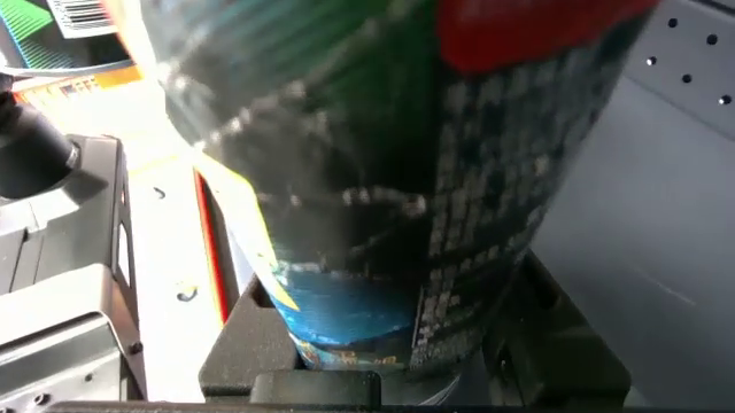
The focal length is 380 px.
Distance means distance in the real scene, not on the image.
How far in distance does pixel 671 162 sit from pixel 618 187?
0.039 metres

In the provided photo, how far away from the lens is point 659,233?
18.6 centimetres

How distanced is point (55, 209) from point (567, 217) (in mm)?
482

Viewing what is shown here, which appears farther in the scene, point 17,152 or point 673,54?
point 17,152

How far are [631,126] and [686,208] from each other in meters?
0.063

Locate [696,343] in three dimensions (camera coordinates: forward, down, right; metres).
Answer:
(0.152, 0.055, 0.132)

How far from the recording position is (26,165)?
1.279ft

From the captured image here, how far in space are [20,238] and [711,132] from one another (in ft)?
1.903

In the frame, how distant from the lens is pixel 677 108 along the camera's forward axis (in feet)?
0.779

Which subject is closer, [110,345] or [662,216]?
[662,216]

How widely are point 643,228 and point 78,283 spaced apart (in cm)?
43.2

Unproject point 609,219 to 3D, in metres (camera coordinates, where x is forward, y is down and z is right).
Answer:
(0.193, 0.007, 0.123)

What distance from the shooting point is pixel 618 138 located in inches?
8.96

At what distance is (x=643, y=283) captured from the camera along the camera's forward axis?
17.0cm

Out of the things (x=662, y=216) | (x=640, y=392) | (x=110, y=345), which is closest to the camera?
(x=640, y=392)

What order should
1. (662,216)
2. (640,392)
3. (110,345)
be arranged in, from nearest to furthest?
(640,392) < (662,216) < (110,345)

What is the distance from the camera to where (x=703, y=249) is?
7.03 inches

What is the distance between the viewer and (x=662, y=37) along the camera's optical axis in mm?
232

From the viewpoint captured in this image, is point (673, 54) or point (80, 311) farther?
point (80, 311)

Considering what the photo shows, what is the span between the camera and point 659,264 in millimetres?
175

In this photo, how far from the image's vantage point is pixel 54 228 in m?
0.387

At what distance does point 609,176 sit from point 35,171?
0.519m

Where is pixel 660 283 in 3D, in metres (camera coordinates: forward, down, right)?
(0.169, 0.035, 0.131)
